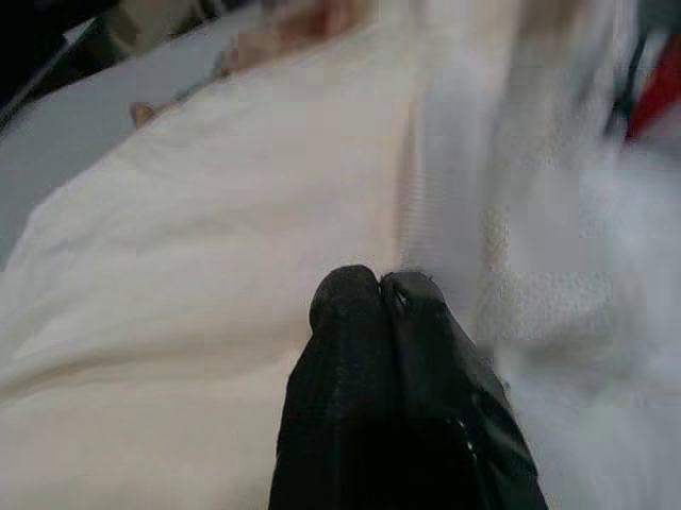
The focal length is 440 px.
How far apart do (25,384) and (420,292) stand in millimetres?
132

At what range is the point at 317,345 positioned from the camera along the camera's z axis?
0.069m

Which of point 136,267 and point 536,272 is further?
point 136,267

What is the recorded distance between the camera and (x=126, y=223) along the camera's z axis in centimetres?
18.3

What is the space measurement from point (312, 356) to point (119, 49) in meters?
1.075

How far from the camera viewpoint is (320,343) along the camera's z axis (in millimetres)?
69

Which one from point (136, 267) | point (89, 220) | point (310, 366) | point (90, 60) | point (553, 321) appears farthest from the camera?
point (90, 60)

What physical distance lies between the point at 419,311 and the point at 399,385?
0.015 meters

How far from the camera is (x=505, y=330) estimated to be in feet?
0.335

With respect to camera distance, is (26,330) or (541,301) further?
(26,330)

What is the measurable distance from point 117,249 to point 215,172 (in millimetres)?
49

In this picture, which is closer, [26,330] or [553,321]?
[553,321]

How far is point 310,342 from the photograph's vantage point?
0.074 meters

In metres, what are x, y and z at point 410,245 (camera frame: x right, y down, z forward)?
(0.015, -0.003, 0.102)

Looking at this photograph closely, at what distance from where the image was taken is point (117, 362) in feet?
0.419

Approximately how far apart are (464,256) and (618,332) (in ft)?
0.135

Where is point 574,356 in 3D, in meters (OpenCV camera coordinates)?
(0.055, 0.023, 0.103)

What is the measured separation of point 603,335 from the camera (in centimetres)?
10.3

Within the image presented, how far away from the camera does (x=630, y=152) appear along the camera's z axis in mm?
138

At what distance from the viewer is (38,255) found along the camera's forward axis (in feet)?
0.670

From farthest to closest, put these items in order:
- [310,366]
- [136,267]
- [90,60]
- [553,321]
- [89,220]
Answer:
[90,60]
[89,220]
[136,267]
[553,321]
[310,366]

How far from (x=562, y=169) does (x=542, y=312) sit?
0.147 ft

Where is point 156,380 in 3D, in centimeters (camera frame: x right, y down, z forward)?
(-5.3, 3.4, 12.0)
